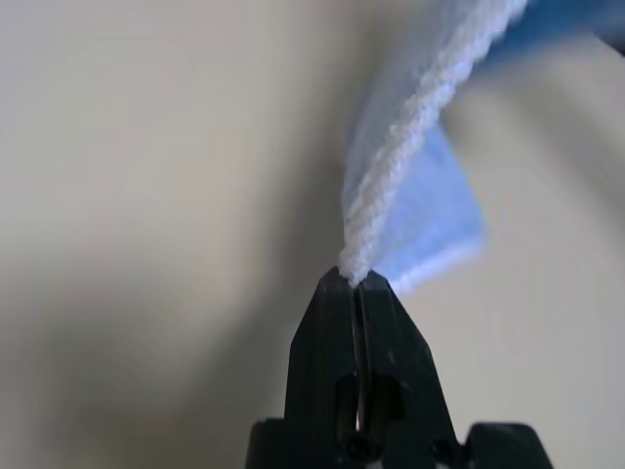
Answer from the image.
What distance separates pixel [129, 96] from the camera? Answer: 7.3 inches
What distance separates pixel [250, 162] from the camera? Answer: 7.5 inches
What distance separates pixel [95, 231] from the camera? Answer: 5.8 inches
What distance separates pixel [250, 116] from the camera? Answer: 8.1 inches
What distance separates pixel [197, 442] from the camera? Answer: 4.9 inches
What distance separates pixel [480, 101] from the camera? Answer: 11.8 inches
